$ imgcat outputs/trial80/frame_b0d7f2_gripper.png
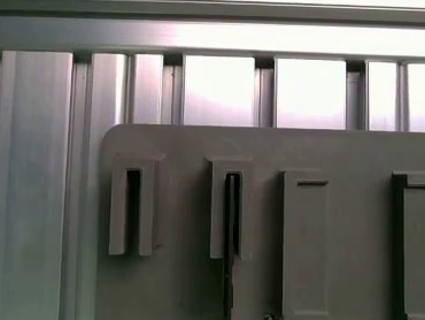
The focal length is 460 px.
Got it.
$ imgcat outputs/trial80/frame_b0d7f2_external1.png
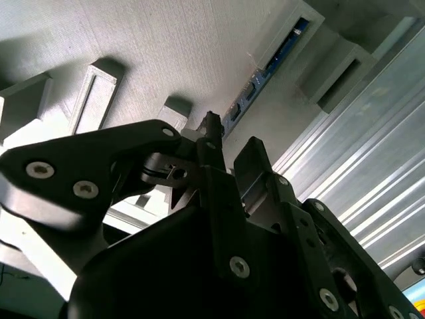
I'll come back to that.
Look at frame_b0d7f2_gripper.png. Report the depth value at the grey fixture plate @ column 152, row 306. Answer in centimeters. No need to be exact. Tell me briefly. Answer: Roughly 19 centimeters from the viewpoint.
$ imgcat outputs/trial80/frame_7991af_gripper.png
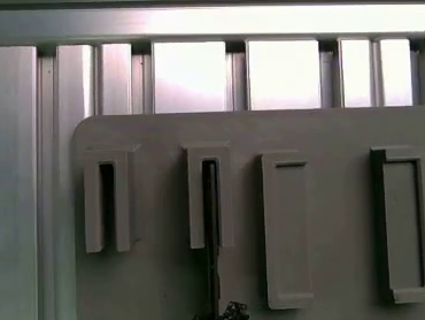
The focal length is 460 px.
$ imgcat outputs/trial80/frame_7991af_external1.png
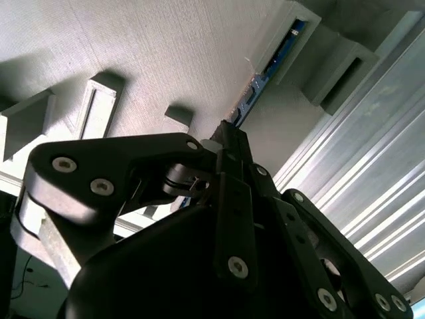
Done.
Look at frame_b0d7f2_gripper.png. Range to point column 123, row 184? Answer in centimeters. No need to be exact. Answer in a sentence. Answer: I'd say 16 centimeters.
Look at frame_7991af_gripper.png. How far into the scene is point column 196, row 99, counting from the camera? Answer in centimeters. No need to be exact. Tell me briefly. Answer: Close to 19 centimeters.
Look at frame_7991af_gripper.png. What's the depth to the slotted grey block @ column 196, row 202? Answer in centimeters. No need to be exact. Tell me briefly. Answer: About 17 centimeters.
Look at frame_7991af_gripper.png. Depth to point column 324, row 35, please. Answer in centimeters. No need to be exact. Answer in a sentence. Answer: It's about 19 centimeters away.
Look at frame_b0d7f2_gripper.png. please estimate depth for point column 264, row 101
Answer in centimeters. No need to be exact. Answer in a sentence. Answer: I'd say 20 centimeters.
